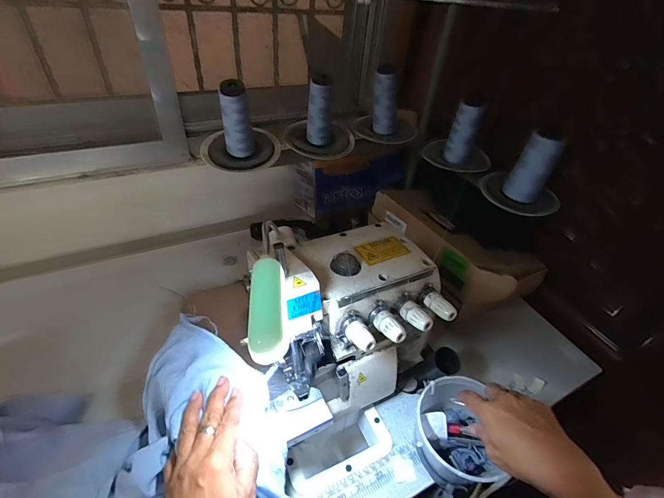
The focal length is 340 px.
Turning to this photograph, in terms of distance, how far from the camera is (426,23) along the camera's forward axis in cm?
68.5

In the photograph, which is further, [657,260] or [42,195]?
[42,195]

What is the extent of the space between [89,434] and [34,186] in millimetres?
482

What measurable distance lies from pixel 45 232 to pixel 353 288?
64.9 cm

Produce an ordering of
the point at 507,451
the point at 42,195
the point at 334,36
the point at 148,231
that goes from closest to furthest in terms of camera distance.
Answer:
the point at 507,451 → the point at 42,195 → the point at 148,231 → the point at 334,36

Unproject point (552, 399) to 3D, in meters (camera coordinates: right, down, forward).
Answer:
(0.316, 0.217, 0.491)

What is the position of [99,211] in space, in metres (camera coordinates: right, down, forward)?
(-0.456, -0.074, 0.671)

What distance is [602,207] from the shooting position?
47.1cm

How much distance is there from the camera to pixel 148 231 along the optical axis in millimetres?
729

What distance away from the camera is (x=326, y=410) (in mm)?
360

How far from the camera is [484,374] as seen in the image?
0.51 metres

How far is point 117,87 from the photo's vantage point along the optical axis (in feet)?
2.40

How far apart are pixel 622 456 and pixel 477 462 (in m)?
0.60

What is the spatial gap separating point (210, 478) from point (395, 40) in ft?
2.66

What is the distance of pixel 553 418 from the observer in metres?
0.34

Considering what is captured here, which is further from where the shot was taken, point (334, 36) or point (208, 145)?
point (334, 36)

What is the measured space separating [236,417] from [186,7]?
30.84 inches

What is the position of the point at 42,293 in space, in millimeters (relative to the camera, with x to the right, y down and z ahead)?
(-537, 83, 634)

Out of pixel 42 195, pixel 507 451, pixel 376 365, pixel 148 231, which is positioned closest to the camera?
pixel 507 451

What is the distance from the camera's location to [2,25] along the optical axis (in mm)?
604

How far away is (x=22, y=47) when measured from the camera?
632mm

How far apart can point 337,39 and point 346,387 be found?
0.83 m

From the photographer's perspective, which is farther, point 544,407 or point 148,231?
point 148,231
